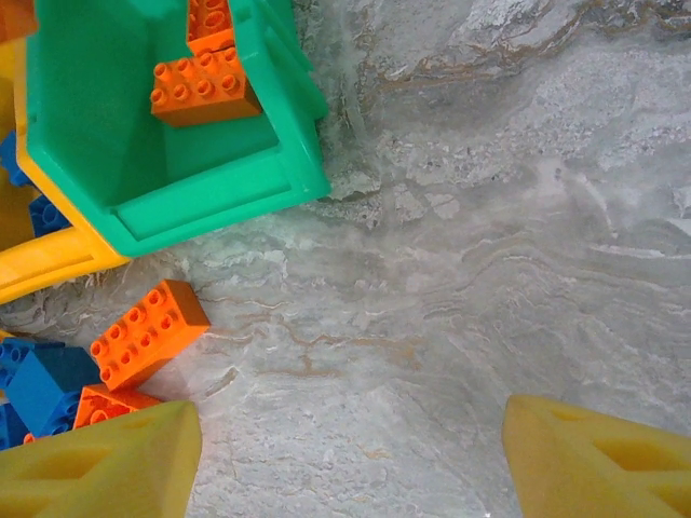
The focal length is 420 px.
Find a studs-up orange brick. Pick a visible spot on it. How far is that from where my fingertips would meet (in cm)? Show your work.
Where the fingertips would meet: pixel (351, 419), depth ≈ 9.3 cm
Studs-up orange brick: pixel (166, 321), depth ≈ 22.2 cm
Forward = object depth − fingertip depth = 22.2 − 9.3 = 12.9 cm
Right of the fingertips ≈ -9.6 cm
Down from the fingertips ≈ -0.3 cm
Straight-line distance = √(forward² + right² + down²) = √(12.9² + (-9.6)² + (-0.3)²) = 16.1 cm
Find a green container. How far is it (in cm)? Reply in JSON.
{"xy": [157, 175], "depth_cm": 24.8}
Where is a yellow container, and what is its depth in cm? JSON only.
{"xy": [66, 254], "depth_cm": 22.9}
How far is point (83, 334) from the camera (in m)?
0.269
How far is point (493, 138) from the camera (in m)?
0.195
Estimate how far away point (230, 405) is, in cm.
22.4
